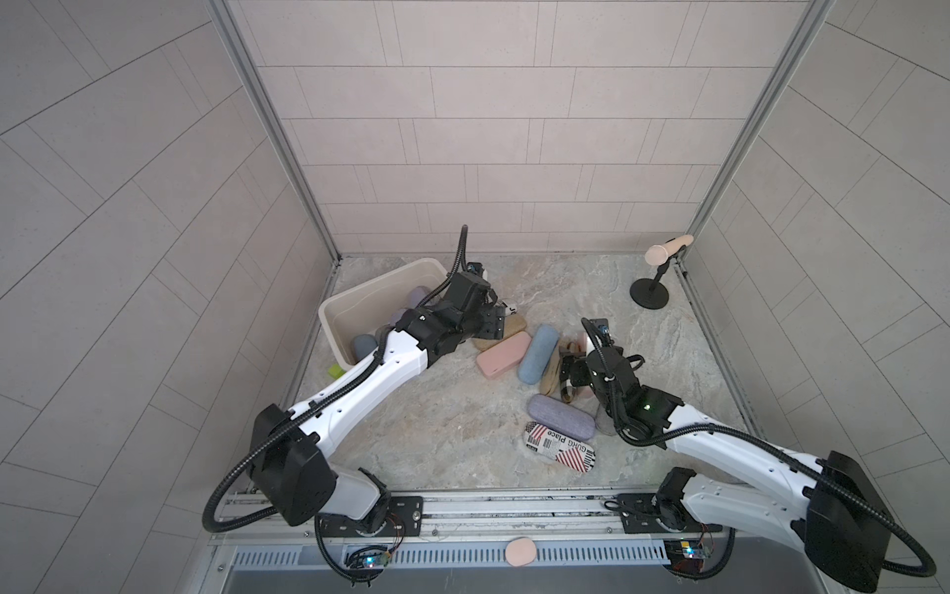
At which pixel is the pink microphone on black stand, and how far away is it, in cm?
(652, 294), 110.2 cm
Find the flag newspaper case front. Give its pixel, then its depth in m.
(575, 455), 0.792 m
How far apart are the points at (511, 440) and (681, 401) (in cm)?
40.8
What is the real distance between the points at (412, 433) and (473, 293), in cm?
45.0
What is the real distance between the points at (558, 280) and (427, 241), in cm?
45.5
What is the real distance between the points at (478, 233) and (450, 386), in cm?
51.8
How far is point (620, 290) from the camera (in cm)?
113.5
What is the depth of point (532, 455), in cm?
81.9
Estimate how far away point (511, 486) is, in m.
0.78
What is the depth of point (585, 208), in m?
1.13
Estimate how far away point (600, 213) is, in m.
1.16
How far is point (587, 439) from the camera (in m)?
0.83
